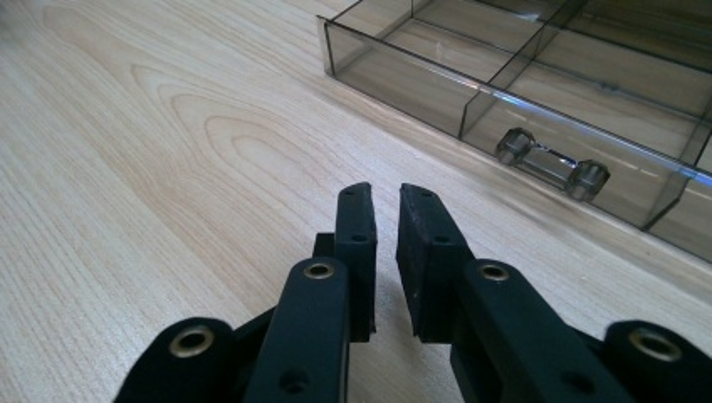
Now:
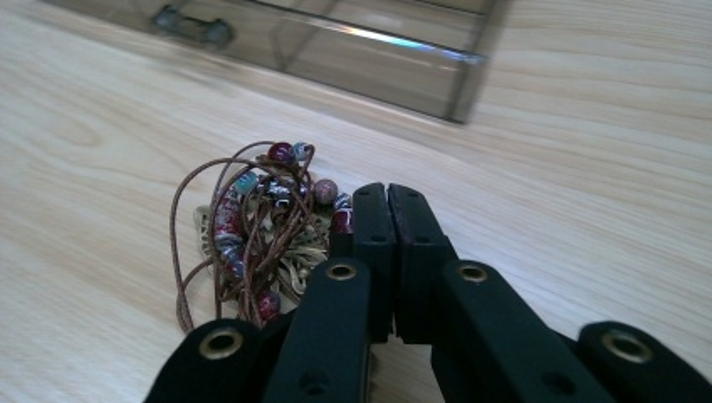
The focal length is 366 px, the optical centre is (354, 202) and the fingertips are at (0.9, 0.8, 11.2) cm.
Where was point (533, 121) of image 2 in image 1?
out of view
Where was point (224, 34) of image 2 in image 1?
[600, 181]
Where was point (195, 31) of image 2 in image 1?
[555, 167]
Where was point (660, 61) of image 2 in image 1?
out of view
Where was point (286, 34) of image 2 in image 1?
[668, 188]
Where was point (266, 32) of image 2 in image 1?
[645, 183]
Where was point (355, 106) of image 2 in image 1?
out of view
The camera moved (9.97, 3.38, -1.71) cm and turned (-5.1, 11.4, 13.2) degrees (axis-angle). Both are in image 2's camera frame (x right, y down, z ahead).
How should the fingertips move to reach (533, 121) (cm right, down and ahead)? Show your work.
Same point in image 1: out of view, so can't triangulate
Depth by eye: about 13.7 cm
Right of the camera = (x - centre x) * depth / focal length = (533 - 354) * 13.7 / 366 = 6.7 cm
Down from the camera = (y - centre y) * depth / focal length = (121 - 202) * 13.7 / 366 = -3.0 cm
From the fingertips = (right, down, depth) - fingertips = (6.7, -3.0, 13.7) - (0.9, 0.8, 11.2) = (5.8, -3.8, 2.5) cm
Would closing now pinch that exact spot? no
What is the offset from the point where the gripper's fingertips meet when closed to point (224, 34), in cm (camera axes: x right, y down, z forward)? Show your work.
Same point in image 1: (600, 181)
Lens distortion: small
With the camera's turn undone = (600, 181) rotated by (5.1, -11.4, -13.2) degrees = (495, 109)
Parallax in x = 495 - 224 = 271 px
Pixels from centre = 495 - 354 = 141 px
Depth = (focal length * move right - pixels from centre * move ahead) / parallax = (366 * 9.97 - 141 * (-1.71)) / 271 = (3649.02 - (-241.11)) / 271 = 3890.13 / 271 = 14.4 cm
Right of the camera = (x - centre x) * depth / focal length = (224 - 354) * 14.4 / 366 = -5.1 cm
Down from the camera = (y - centre y) * depth / focal length = (34 - 202) * 14.4 / 366 = -6.6 cm
From the fingertips = (right, down, depth) - fingertips = (-5.1, -6.6, 14.4) - (0.9, 0.8, 11.2) = (-6.0, -7.4, 3.2) cm
Would closing now pinch that exact spot? no
